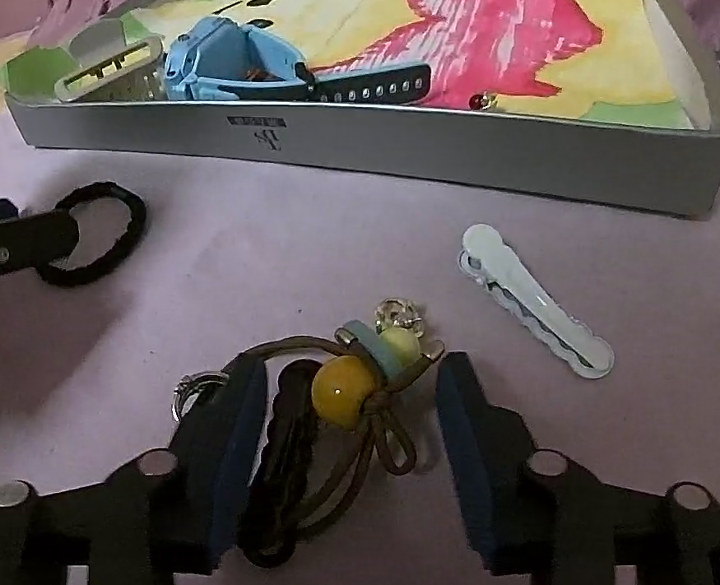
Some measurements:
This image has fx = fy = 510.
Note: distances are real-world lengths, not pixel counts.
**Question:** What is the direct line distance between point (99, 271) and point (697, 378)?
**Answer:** roughly 19.7 centimeters

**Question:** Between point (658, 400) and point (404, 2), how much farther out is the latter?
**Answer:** 16.1 centimeters behind.

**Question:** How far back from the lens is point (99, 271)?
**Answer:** Point (99, 271) sits about 16.8 centimeters away.

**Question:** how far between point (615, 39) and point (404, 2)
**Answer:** It comes to 13.2 centimeters.

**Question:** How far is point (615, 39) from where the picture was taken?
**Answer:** That's 22.0 centimeters.

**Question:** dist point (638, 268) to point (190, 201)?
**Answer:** About 16.1 centimeters apart.

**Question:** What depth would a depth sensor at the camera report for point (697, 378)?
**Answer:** About 11.6 centimeters.

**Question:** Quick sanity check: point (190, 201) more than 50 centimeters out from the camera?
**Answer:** no

